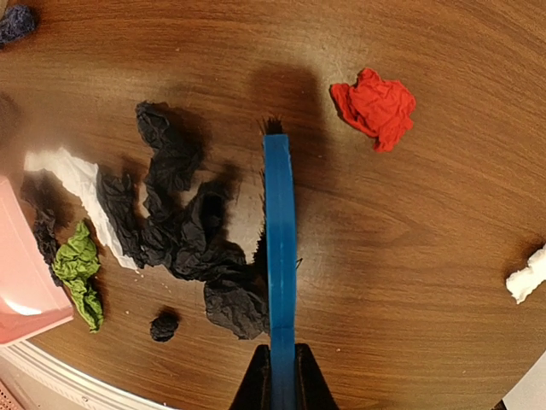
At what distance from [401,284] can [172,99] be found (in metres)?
0.18

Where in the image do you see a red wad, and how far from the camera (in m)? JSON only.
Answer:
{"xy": [375, 107], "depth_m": 0.111}

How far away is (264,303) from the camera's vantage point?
169mm

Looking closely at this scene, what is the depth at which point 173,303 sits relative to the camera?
0.20m

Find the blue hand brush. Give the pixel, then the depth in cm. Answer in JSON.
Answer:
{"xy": [278, 239], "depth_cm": 7.6}

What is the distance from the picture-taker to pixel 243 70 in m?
0.14

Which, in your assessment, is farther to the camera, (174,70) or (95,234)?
(95,234)

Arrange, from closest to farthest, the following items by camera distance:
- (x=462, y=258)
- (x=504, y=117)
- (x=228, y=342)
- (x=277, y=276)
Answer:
(x=277, y=276)
(x=504, y=117)
(x=462, y=258)
(x=228, y=342)

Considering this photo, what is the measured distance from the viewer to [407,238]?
0.16 m

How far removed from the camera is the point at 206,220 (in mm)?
150

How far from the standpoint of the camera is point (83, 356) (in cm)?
24.8

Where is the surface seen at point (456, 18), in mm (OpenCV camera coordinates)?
(98, -101, 114)

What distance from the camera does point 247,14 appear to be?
0.410ft

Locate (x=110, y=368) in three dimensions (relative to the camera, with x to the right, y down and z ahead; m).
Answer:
(-0.185, 0.183, 0.247)

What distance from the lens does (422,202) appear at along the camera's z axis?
0.504ft

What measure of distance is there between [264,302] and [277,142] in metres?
0.11

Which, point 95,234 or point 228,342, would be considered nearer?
point 95,234

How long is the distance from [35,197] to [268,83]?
0.661 feet

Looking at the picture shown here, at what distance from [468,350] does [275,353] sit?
0.23 meters
